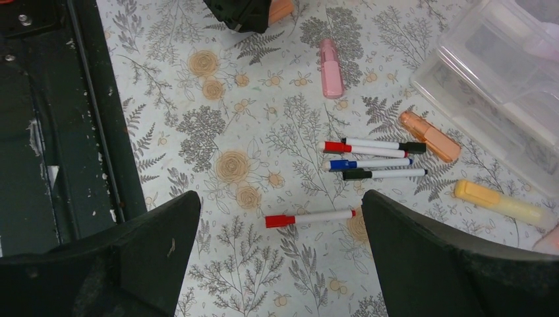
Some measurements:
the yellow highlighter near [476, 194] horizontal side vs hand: Right
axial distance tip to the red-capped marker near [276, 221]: 7.3 cm
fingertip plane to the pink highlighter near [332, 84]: 22.8 cm
